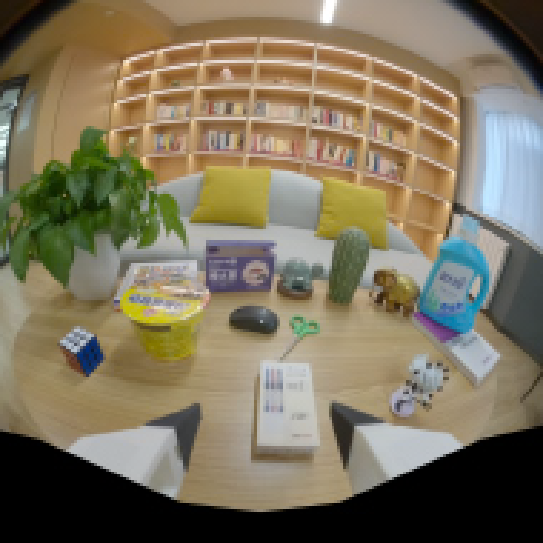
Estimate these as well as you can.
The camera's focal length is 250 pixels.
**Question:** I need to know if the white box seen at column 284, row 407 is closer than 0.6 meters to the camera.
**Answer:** Yes.

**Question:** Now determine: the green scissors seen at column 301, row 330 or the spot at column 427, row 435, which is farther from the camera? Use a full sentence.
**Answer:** Of the green scissors seen at column 301, row 330 and the spot at column 427, row 435, the one with the larger depth is the green scissors seen at column 301, row 330.

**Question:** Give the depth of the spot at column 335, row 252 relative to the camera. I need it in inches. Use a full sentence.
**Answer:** Looking through the camera, the spot at column 335, row 252 is about 22.1 inches away.

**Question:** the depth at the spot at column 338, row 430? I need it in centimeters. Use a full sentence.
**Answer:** Along the camera's viewing axis, the spot at column 338, row 430 is 10.6 centimeters out.

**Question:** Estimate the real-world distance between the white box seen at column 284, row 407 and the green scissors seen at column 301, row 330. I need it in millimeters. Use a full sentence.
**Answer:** Between the white box seen at column 284, row 407 and the green scissors seen at column 301, row 330, the distance is 205 millimeters.

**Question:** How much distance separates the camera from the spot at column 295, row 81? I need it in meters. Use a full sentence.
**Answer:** The estimated depth of the spot at column 295, row 81 from the camera is 2.041 meters.

